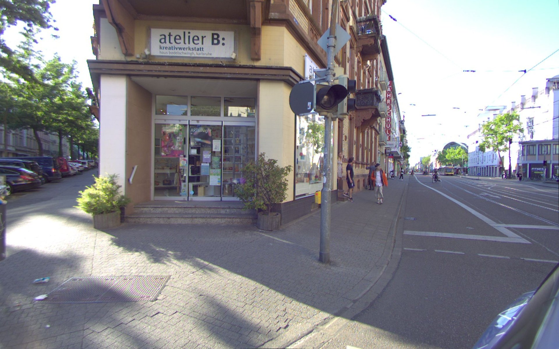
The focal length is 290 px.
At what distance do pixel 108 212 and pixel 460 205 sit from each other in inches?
519

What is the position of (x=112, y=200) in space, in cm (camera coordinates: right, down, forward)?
(-347, 59, 613)

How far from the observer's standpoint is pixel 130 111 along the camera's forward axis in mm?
6495

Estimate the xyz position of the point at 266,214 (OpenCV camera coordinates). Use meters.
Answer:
(-0.20, 0.92, 6.42)

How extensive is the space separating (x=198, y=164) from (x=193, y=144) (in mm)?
695

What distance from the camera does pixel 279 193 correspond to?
6.29 meters

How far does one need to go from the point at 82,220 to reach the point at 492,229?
10.1m

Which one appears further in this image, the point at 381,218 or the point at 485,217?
the point at 485,217

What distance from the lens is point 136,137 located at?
684 centimetres

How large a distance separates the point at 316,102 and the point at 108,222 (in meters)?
4.81

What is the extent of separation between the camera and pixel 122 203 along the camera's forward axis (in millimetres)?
6130

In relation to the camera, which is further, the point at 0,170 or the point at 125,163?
the point at 0,170

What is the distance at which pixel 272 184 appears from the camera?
6.13 meters

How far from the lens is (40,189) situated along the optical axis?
15593 mm

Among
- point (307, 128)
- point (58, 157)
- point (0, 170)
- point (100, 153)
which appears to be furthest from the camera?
point (58, 157)

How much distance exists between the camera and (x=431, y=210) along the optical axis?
11221 millimetres

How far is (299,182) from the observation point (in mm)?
7684

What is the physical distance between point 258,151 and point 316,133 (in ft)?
17.5

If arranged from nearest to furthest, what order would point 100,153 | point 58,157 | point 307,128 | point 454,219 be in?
point 100,153, point 454,219, point 307,128, point 58,157

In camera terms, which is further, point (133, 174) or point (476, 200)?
point (476, 200)

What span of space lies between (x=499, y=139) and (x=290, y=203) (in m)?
80.6

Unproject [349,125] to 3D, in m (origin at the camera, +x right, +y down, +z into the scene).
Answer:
(3.67, -2.19, 14.44)

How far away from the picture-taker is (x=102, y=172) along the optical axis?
638cm
